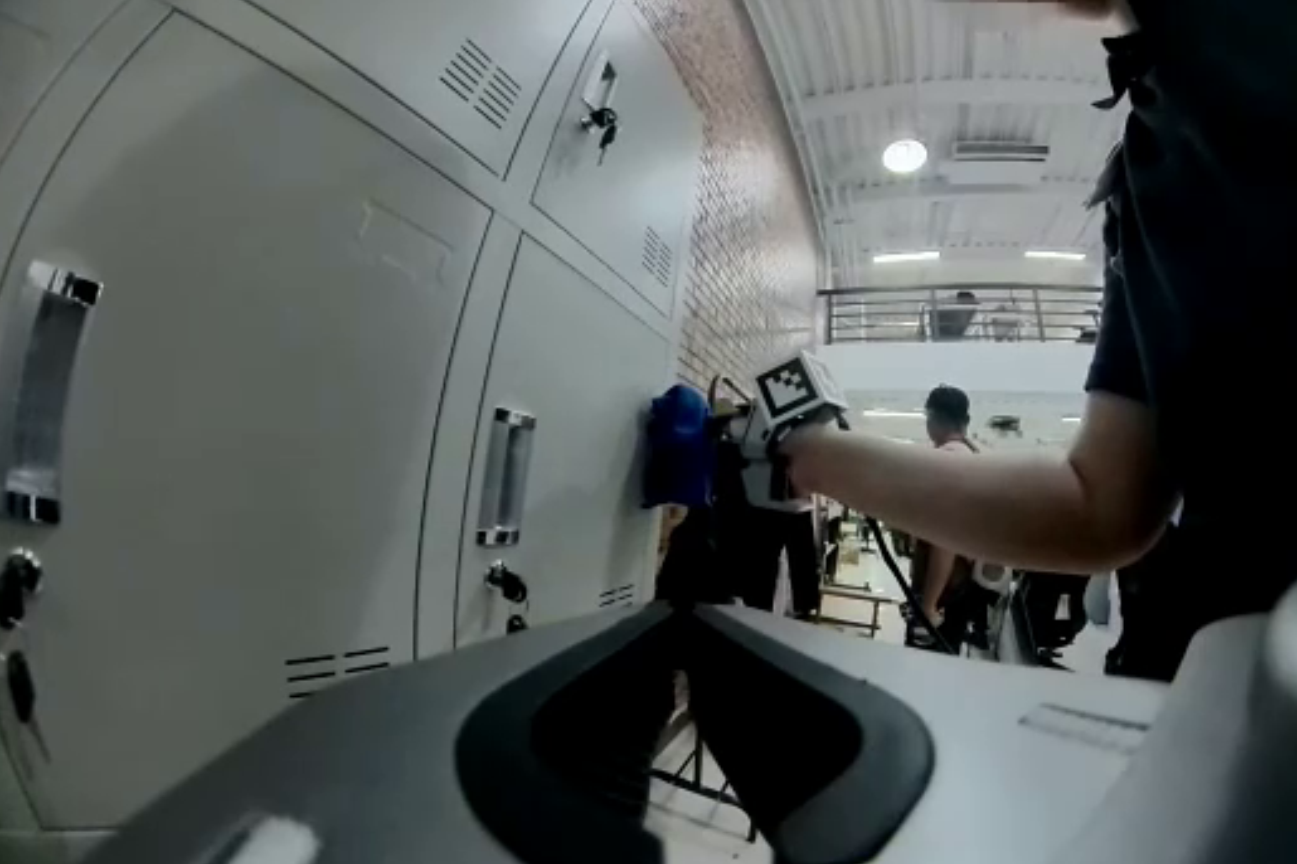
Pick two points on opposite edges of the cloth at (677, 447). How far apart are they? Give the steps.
Physical size ≈ 14.2 cm
Endpoints: (677, 386), (677, 505)
Size in the image = 505 - 386 = 119 px
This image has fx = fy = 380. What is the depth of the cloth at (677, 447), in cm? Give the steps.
Distance = focal length × physical size / size in the image = 380 × 14.2 / 119 = 45.3 cm
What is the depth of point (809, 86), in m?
3.07
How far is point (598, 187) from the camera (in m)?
0.36
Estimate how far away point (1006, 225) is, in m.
3.61
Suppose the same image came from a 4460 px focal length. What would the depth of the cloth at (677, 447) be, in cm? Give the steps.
Distance = focal length × physical size / size in the image = 4460 × 14.2 / 119 = 532.2 cm
